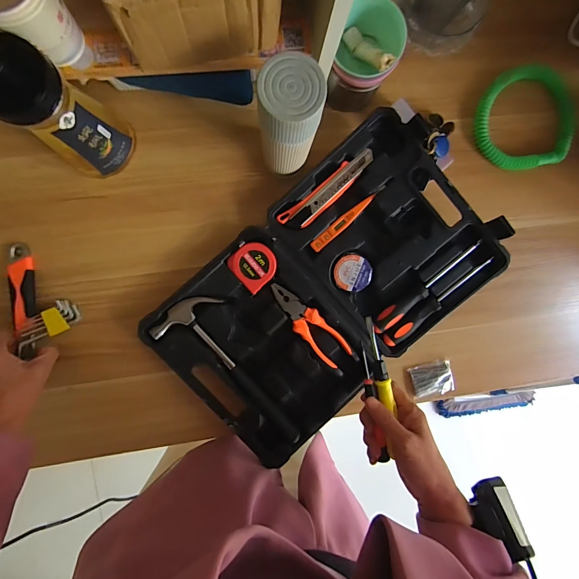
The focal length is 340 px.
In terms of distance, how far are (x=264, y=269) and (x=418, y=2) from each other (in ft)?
1.310

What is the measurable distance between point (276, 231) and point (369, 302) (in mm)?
164

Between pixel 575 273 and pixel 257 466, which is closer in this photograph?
pixel 257 466

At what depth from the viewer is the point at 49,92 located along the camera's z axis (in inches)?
11.99

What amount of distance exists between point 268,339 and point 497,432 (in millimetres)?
1977

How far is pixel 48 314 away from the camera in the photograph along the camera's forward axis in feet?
1.516

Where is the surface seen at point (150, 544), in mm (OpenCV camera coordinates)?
(-147, 271, 376)

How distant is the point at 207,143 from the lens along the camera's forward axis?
1.551 feet

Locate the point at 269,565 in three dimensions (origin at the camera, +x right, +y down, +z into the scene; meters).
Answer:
(-0.015, 0.208, 0.261)

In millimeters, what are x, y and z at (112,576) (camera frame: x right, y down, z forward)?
(-176, 286, 354)

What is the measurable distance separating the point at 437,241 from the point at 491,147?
0.548ft

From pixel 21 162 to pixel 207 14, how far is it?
0.333 m

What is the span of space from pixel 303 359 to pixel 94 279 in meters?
0.307

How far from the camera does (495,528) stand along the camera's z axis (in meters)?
0.331

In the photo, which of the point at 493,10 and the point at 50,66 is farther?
the point at 493,10

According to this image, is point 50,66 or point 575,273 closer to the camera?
point 50,66

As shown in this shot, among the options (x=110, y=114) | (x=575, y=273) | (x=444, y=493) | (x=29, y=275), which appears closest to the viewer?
(x=444, y=493)

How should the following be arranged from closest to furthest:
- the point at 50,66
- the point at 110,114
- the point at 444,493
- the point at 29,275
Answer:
the point at 50,66 → the point at 444,493 → the point at 110,114 → the point at 29,275

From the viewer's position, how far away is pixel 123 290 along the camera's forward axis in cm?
48.5

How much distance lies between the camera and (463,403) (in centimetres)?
125.1

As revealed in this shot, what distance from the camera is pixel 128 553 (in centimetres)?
37.4

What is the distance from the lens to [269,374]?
1.575ft

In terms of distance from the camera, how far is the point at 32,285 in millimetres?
467
